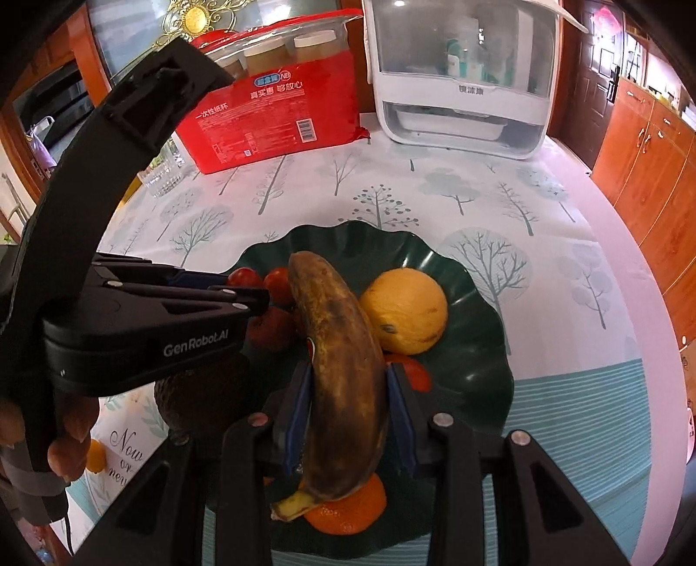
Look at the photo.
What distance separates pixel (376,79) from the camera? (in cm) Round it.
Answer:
25
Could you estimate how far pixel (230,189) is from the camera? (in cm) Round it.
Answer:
34
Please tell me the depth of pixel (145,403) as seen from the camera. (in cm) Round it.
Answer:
18
